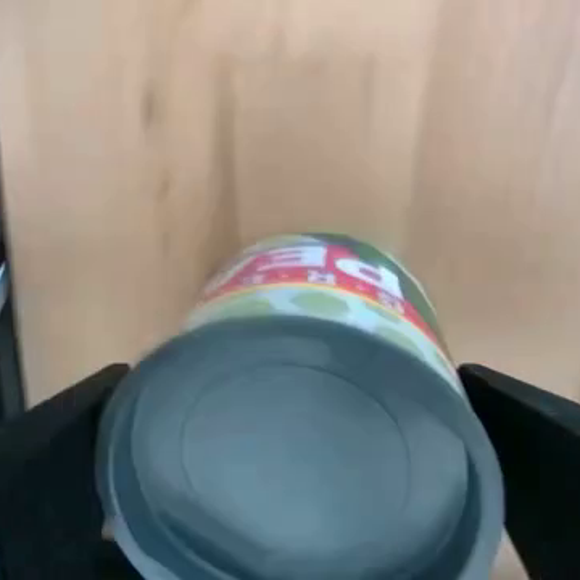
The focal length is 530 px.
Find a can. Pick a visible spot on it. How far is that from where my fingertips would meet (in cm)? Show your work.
Where the fingertips would meet: pixel (305, 381), depth ≈ 10.9 cm
Can: pixel (297, 458), depth ≈ 8.0 cm
Forward = object depth − fingertip depth = 8.0 − 10.9 = -2.9 cm
Right of the fingertips ≈ -0.4 cm
Down from the fingertips ≈ 0.7 cm
Distance = √(forward² + right² + down²) = √((-2.9)² + (-0.4)² + 0.7²) = 3.0 cm
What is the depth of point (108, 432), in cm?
8.2
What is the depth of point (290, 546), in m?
0.085
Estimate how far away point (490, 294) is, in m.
0.116
